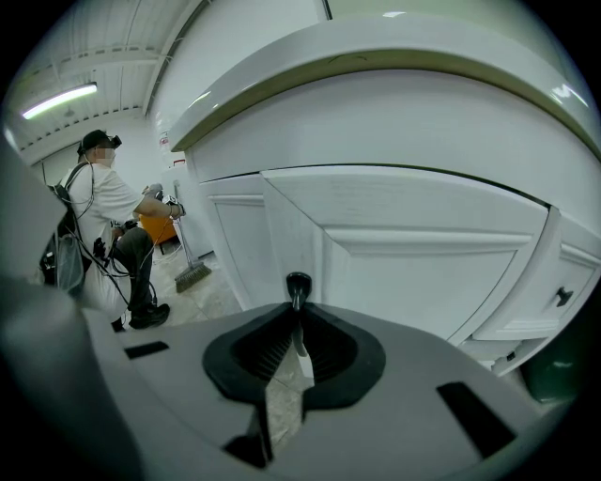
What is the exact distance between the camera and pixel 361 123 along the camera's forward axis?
0.103 meters

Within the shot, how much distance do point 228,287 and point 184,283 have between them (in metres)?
0.379

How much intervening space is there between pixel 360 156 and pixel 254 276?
0.334 meters

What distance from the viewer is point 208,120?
0.511 feet

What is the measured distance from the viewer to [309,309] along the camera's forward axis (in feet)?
0.305

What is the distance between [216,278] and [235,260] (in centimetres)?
78.1

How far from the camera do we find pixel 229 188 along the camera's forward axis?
239 millimetres

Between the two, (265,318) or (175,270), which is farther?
(175,270)

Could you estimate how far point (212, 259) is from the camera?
3.827 feet

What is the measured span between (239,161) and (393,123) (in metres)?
0.206

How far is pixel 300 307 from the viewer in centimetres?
10.3

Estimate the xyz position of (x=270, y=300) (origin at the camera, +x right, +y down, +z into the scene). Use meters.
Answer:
(-0.077, 0.175, 0.360)

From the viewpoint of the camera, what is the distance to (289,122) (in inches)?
5.27

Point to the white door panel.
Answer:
[423,273]

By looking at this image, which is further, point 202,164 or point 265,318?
point 202,164

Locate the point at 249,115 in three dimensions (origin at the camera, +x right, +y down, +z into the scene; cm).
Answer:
(-6.7, -16.2, 15.0)

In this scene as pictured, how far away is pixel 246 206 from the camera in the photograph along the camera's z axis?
0.239 meters

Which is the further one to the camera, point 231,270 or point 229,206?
point 231,270
